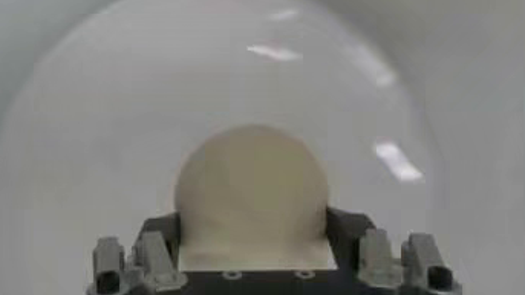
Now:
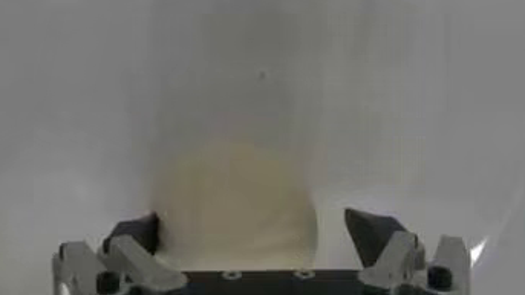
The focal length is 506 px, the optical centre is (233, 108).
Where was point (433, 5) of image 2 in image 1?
[358, 173]
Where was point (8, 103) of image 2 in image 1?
[86, 232]
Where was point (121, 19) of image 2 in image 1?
[160, 180]
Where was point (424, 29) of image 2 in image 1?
[352, 188]
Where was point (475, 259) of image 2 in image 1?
out of view
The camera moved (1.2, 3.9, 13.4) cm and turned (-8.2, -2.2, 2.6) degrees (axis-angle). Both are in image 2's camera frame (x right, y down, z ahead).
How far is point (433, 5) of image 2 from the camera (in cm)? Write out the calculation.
Match in image 1: (358, 173)
Lens distortion: small
Corrected for the turn = (358, 173) rotated by (8.2, 2.2, -2.6) degrees = (379, 94)
Parallax in y = 94 - 5 = 89 px
Pixels from centre = 94 - 108 = -14 px
Depth = (focal length · move down - pixels from centre · move ahead) / parallax = (506 · 3.9 - (-14) · 13.4) / 89 = (1973.4 - (-187.6)) / 89 = 2161 / 89 = 24.3 cm
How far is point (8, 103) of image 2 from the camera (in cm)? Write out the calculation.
Match in image 1: (86, 232)
Lens distortion: small
Corrected for the turn = (86, 232) rotated by (8.2, 2.2, -2.6) degrees = (114, 162)
Parallax in x = 114 - 8 = 106 px
Pixels from centre = 114 - 233 = -119 px
Depth = (focal length · move right - pixels from centre · move ahead) / parallax = (506 · 1.2 - (-119) · 13.4) / 106 = (607.2 - (-1594.6)) / 106 = 2201.8 / 106 = 20.8 cm
